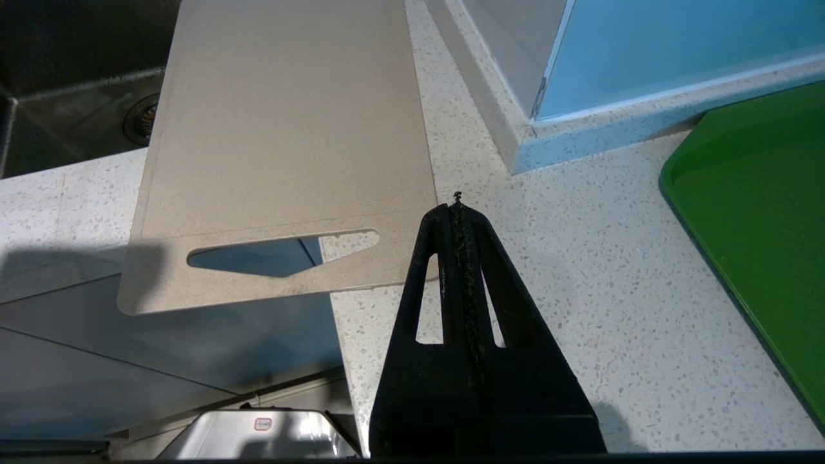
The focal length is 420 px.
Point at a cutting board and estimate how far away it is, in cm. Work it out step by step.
Pixel: (283, 128)
Opposite edges: (147, 157), (430, 157)
Size in pixels = 430 − 147 = 283 px
Real size ≈ 23.1 cm
Depth = focal length × real size / size in pixels = 420 × 23.1 / 283 = 34.3 cm
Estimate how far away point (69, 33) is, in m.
0.643
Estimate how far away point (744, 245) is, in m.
0.312
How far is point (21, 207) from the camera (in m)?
0.322
